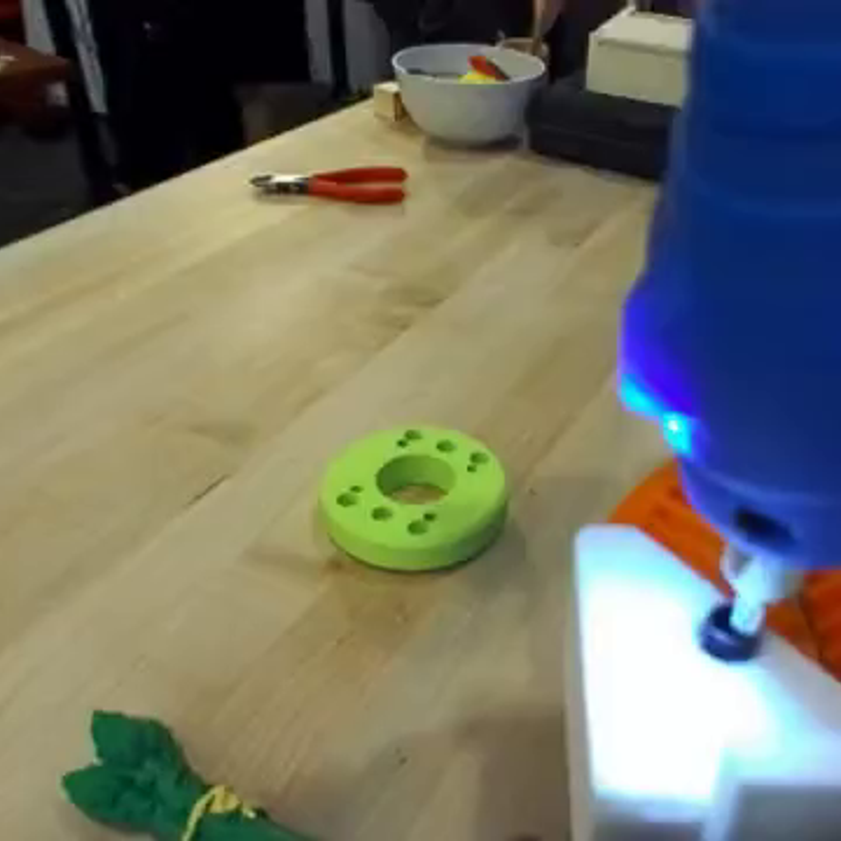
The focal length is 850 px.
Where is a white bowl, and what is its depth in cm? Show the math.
Position in the image: (473, 115)
Opposite edges: (402, 94), (531, 94)
Apparent span = 531 - 402 = 129 px
True span ≈ 12.5 cm
Depth = focal length · true span / apparent span = 850 · 12.5 / 129 = 82.4 cm
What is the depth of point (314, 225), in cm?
68.9
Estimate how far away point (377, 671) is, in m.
0.34
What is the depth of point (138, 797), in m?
0.28
